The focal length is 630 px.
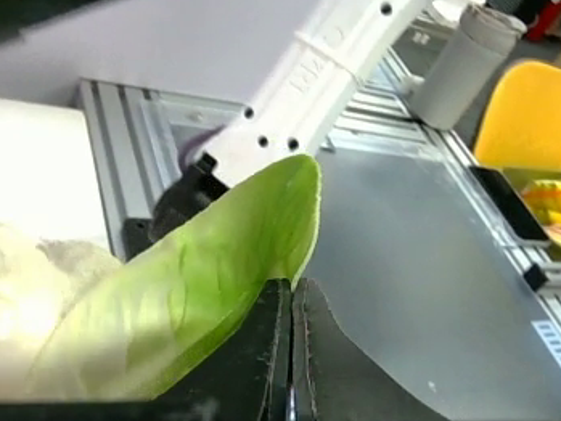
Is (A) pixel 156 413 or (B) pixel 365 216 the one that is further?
(B) pixel 365 216

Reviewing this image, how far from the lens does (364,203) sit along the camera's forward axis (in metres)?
0.76

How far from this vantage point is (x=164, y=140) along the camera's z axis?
674mm

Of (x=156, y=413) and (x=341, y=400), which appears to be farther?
(x=341, y=400)

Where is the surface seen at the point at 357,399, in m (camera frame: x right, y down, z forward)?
(0.010, 0.024, 0.080)

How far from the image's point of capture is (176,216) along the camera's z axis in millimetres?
416

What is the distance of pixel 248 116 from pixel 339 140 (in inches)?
17.31

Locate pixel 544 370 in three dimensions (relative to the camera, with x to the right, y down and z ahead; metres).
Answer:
(0.286, 0.173, 0.672)

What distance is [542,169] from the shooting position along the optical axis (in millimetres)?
1658

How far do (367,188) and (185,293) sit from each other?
63.6 cm

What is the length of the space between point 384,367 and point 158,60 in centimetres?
41.1

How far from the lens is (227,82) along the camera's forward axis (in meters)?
0.76

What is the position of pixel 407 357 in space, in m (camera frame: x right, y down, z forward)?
(0.121, 0.140, 0.595)

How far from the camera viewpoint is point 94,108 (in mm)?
665

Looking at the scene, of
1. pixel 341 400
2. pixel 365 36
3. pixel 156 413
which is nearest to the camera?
pixel 156 413

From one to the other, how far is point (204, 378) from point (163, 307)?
0.07 metres

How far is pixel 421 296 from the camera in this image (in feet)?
2.20

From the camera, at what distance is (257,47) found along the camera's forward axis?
28.96 inches

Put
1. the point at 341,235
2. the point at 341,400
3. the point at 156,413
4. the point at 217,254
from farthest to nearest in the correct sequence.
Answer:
1. the point at 341,235
2. the point at 217,254
3. the point at 341,400
4. the point at 156,413

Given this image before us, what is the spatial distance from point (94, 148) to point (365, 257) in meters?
0.30

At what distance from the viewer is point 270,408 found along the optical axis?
0.08m

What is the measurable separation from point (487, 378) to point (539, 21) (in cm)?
433.7
